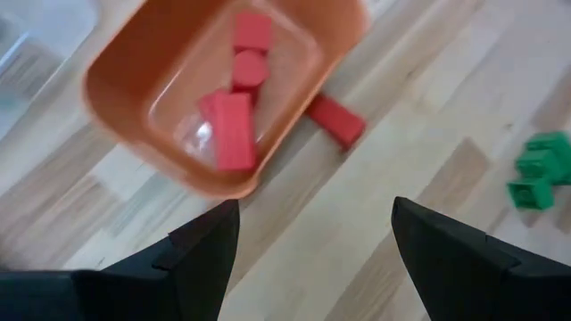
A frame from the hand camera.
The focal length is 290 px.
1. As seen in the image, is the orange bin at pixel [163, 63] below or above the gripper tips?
above
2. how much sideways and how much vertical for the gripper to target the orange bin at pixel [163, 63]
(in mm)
left 127, up 52
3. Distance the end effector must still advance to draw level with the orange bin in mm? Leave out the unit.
187
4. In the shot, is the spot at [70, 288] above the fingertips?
no
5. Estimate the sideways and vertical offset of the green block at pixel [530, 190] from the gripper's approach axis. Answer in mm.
right 256, down 79
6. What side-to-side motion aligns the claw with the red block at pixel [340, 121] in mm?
right 42
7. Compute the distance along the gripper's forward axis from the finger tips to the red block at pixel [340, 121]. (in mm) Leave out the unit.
195
